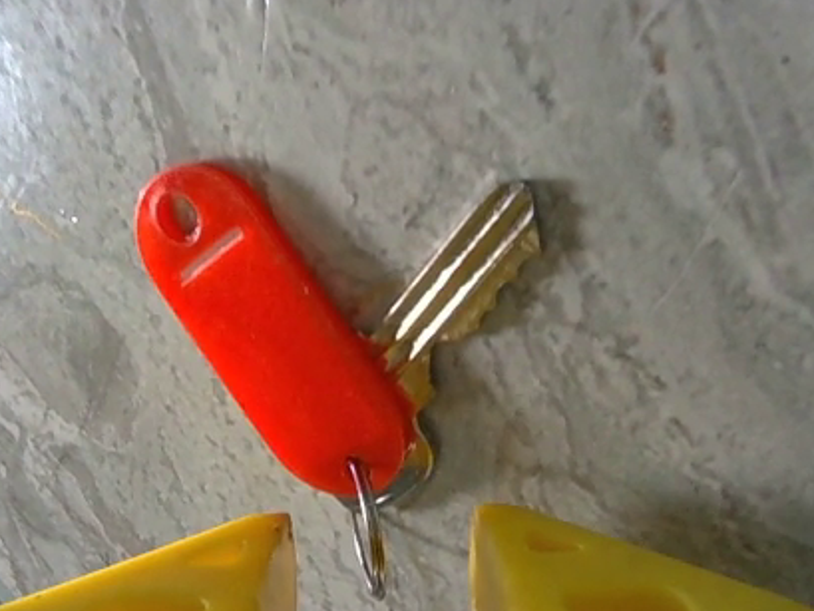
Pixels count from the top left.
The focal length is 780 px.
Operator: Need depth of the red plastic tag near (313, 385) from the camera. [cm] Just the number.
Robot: 9.7
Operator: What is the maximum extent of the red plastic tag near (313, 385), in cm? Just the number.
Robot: 4.8
